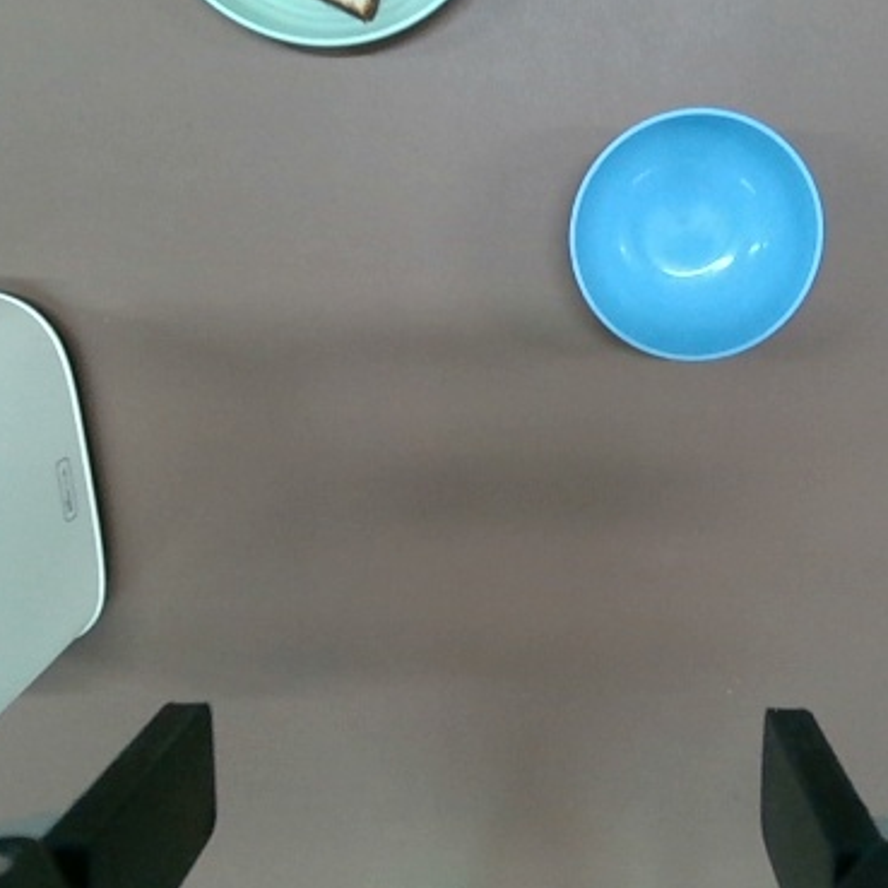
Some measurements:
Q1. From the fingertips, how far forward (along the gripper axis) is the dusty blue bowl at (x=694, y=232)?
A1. Around 38.0 centimeters forward.

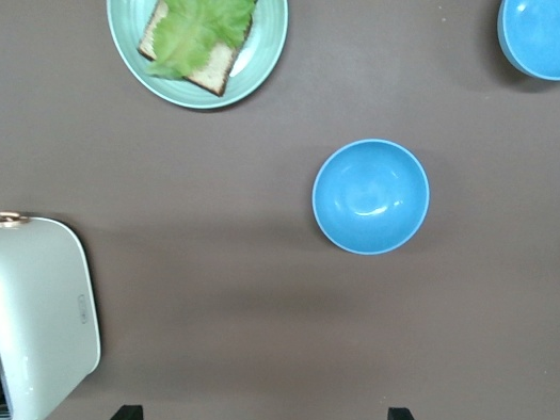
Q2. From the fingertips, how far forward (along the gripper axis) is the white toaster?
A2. Around 25.9 centimeters forward.

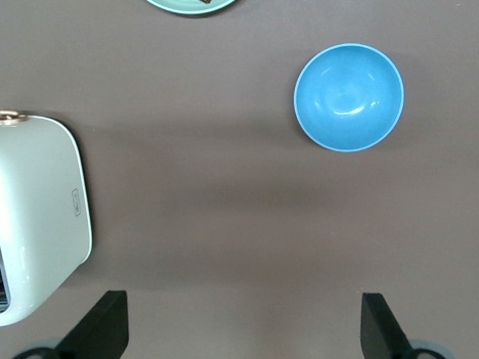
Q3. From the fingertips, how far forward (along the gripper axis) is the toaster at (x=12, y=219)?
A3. Around 25.2 centimeters forward.

